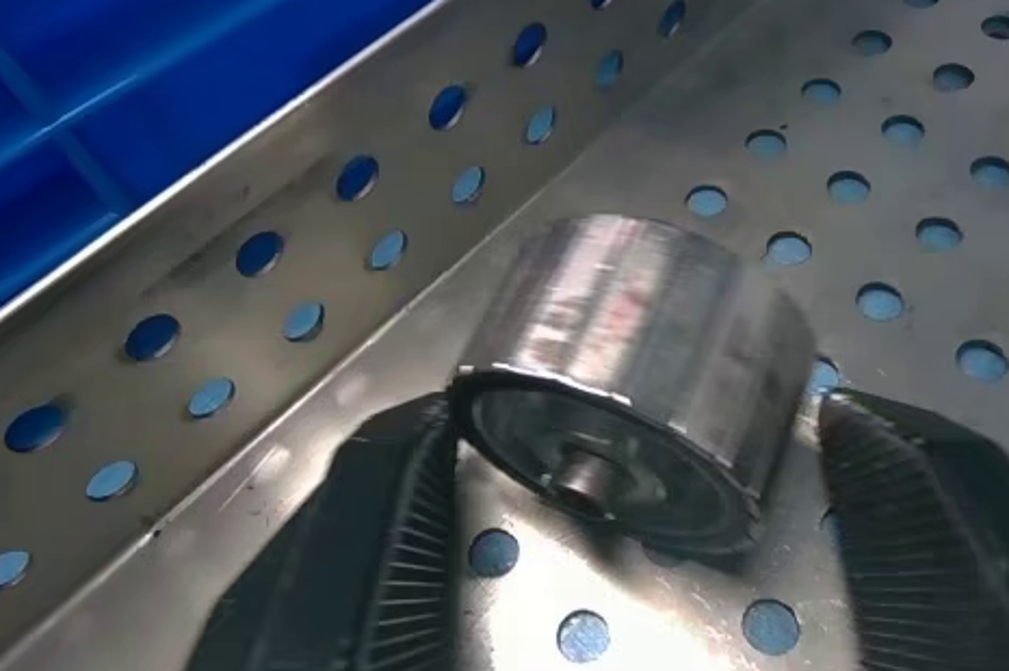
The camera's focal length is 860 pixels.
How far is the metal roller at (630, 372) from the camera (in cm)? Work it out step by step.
Physical size ≈ 3.5 cm
Edges: (485, 315), (787, 434)
Size in the image = √((787 − 485)² + (434 − 315)²) = 325 px
Depth = focal length × physical size / size in the image = 860 × 3.5 / 325 = 9.3 cm
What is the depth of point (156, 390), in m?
0.100
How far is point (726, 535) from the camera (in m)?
0.092
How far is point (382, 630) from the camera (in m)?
0.068
